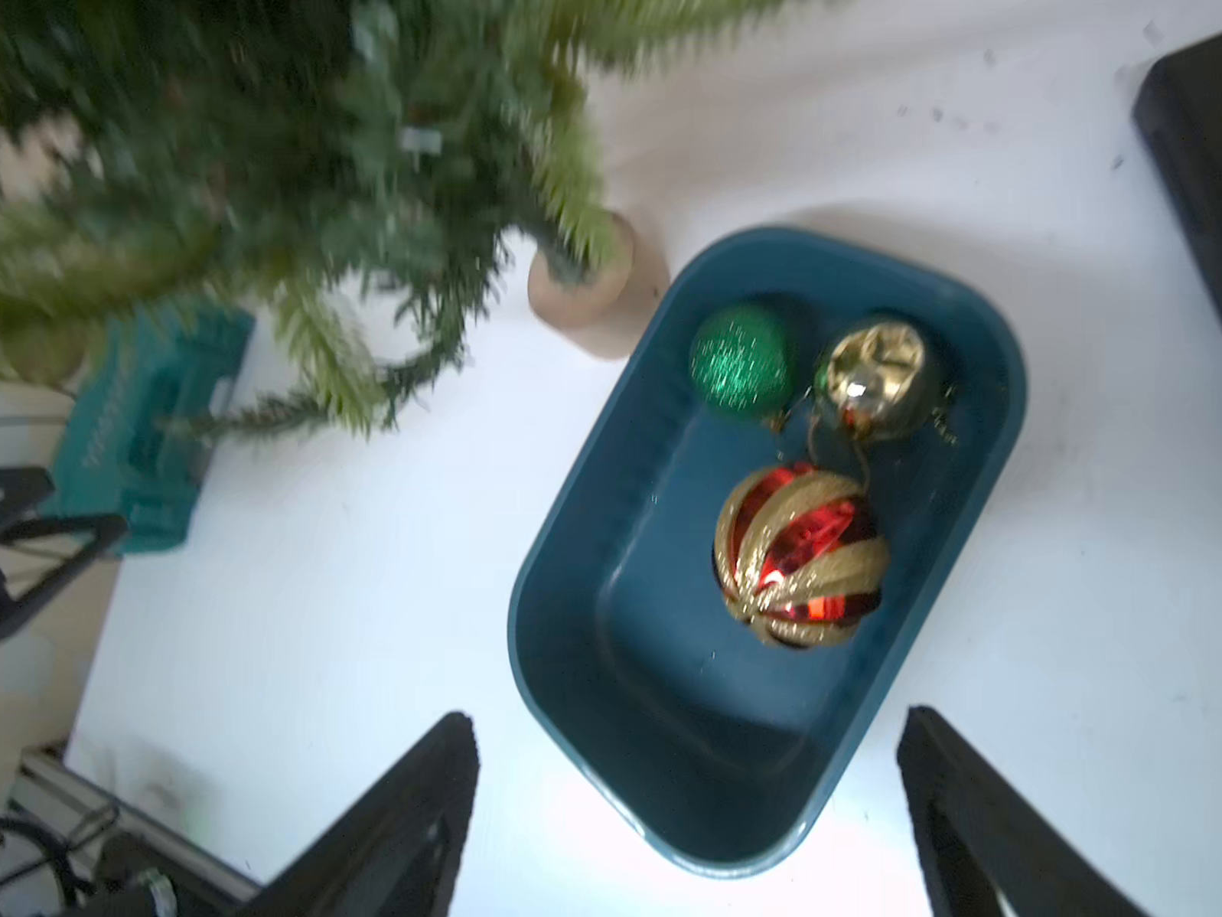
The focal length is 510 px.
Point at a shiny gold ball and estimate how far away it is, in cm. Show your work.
Pixel: (881, 371)
Edge pixels: (842, 336), (917, 428)
Size in pixels = sqrt((917 - 842)**2 + (428 - 336)**2) = 119 px
Real size ~ 5.0 cm
Distance = focal length * real size / size in pixels = 510 * 5.0 / 119 = 21.4 cm
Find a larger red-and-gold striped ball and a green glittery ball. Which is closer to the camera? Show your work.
Larger red-and-gold striped ball: pixel (800, 553), depth ~ 20.8 cm
Green glittery ball: pixel (744, 346), depth ~ 25.4 cm
Compare the depths: 20.8 < 25.4
Answer: larger red-and-gold striped ball
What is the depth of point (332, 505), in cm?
42.9
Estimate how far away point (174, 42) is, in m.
0.116
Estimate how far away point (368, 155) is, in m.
0.125
